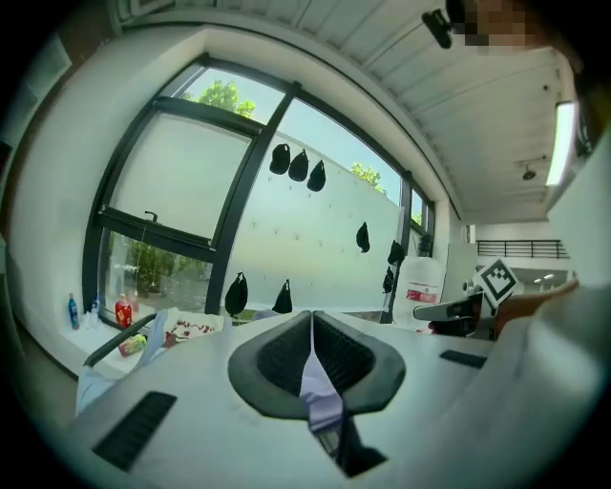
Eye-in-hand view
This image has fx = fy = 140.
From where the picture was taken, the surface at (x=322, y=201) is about 106.8 centimetres away.
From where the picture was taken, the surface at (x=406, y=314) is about 68.0 centimetres away.
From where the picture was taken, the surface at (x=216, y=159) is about 70.1 centimetres away.
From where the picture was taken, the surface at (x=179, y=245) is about 60.3 centimetres away.
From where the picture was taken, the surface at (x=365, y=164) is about 130.5 centimetres away.
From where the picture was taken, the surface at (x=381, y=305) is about 142.7 centimetres away.
